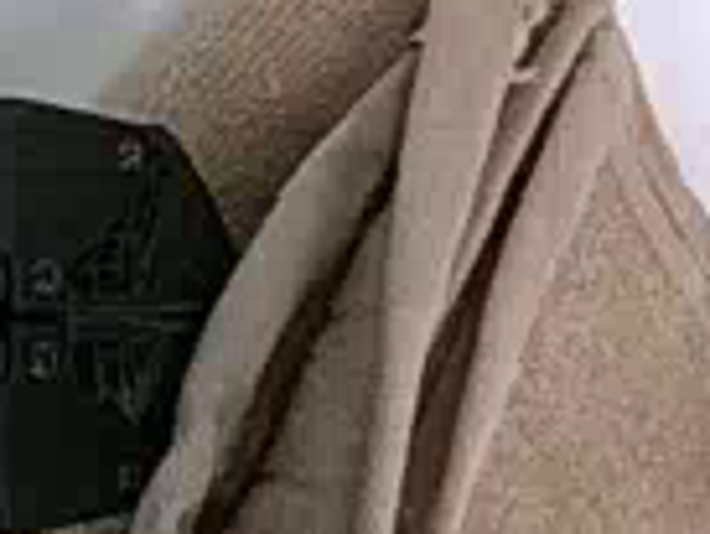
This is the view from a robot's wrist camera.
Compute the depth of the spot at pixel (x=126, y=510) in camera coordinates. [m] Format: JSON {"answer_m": 0.201}
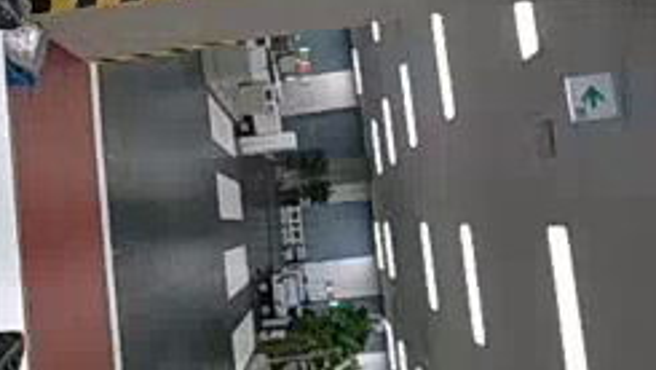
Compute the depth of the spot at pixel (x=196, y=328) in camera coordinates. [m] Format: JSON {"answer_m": 4.993}
